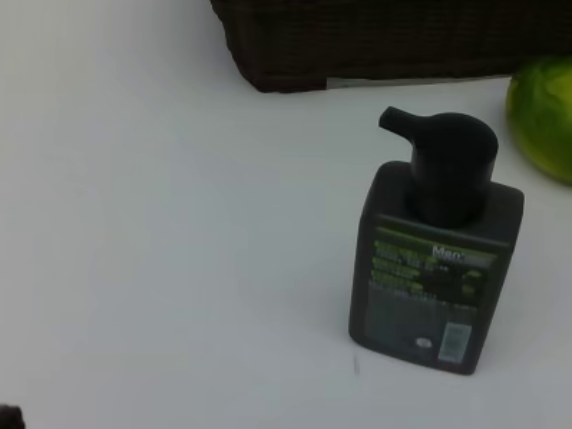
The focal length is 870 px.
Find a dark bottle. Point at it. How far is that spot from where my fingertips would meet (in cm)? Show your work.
Where the fingertips would meet: pixel (311, 426), depth ≈ 12.4 cm
Dark bottle: pixel (437, 224), depth ≈ 34.6 cm
Ahead = object depth − fingertip depth = 34.6 − 12.4 = 22.2 cm
Right of the fingertips ≈ 5.6 cm
Down from the fingertips ≈ -2.6 cm
Total distance = √(ahead² + right² + down²) = √(22.2² + 5.6² + (-2.6)²) = 23.0 cm
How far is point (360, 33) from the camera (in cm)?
50.0
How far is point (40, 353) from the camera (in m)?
0.419
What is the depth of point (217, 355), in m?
0.419
